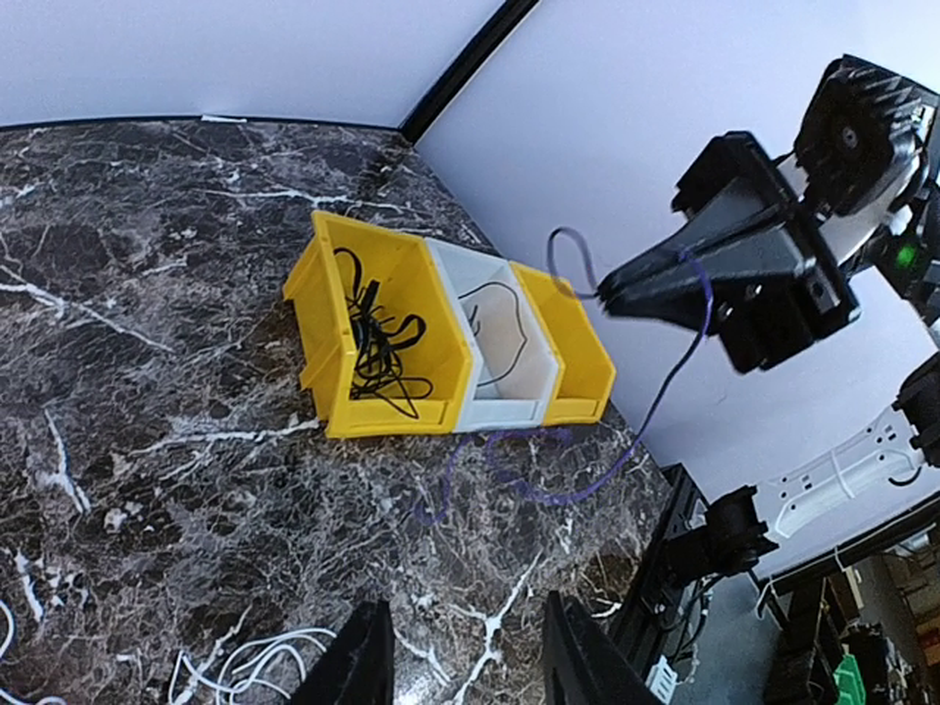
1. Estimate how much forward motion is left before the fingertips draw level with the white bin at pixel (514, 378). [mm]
Roughly 390 millimetres ahead of the tips.
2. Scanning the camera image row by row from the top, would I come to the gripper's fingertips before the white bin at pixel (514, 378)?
No.
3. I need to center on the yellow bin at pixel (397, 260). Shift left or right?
left
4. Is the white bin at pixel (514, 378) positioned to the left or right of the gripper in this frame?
Right, that's it.
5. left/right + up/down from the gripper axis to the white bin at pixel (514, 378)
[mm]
Move 53 millimetres to the right and 140 millimetres down.
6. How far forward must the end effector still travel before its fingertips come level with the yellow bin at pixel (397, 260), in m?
Estimated 0.397 metres.
